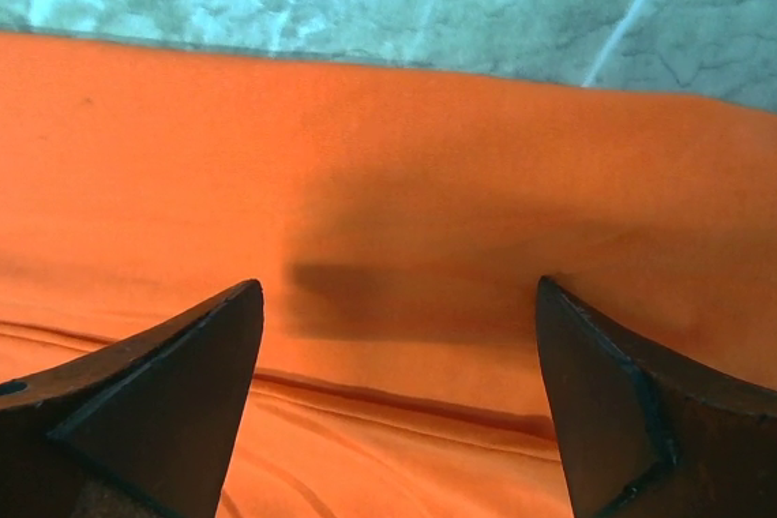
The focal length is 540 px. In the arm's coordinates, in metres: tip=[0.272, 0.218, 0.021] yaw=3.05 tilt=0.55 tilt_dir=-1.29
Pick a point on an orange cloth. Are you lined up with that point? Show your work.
Orange cloth: pixel (400, 205)
Spot straight below the gripper: (404, 281)
Error right in the picture ≈ -0.001 m
Error up in the picture ≈ 0.024 m
Picture right, in the arm's axes = (cos(yaw), sin(yaw)) = (cos(3.05), sin(3.05)) = (-0.996, 0.091)
Picture up, in the arm's axes = (-sin(yaw), cos(yaw)) = (-0.091, -0.996)
Move = error right × picture right + error up × picture up = -0.001 × (-0.996, 0.091) + 0.024 × (-0.091, -0.996) = (-0.001, -0.024) m
Goal = tip + move = (0.272, 0.218) + (-0.001, -0.024) = (0.271, 0.194) m
Distance to move = √((-0.001)² + (-0.024)²) = 0.024 m
Lined up (within 0.02 m)? 0.024 ≥ 0.02, so no
